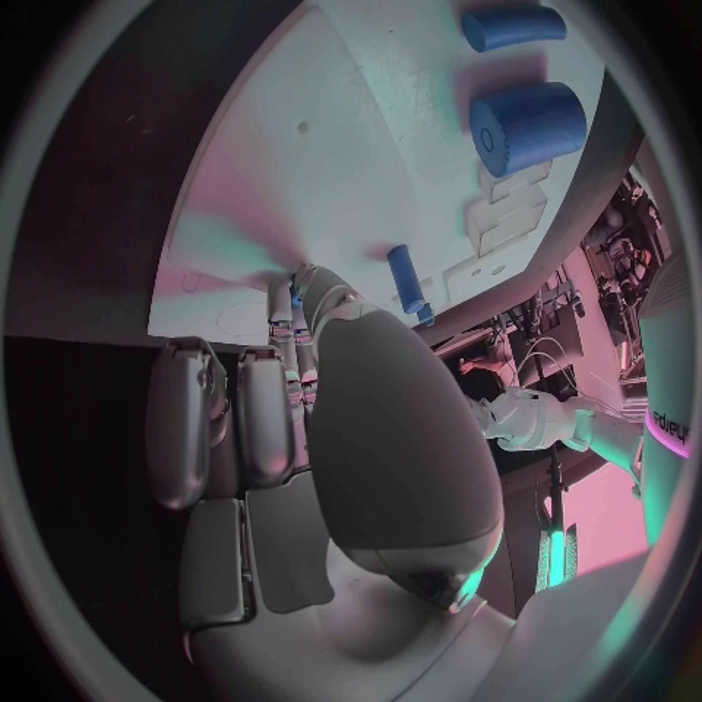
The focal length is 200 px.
Which one is more distant from the lens: the peg at (407, 277) or point (341, 180)?

The peg at (407, 277)

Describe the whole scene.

A fisheye wrist view shows a robotic hand with grey finger pads reaching toward a pale table. Several blue cylindrical objects and some pale blocky shapes are on the table. Another robot arm, cables and equipment are visible on the right, with pink and green tints across the scene.

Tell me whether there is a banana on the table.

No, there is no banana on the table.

Any idea how far the peg at (407, 277) is from point (246, 198)? Answer in metres.

0.102 m

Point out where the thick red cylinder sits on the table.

The thick cylinder is blue rather than red, and it sits toward the upper right of the view, near the far side of the table.

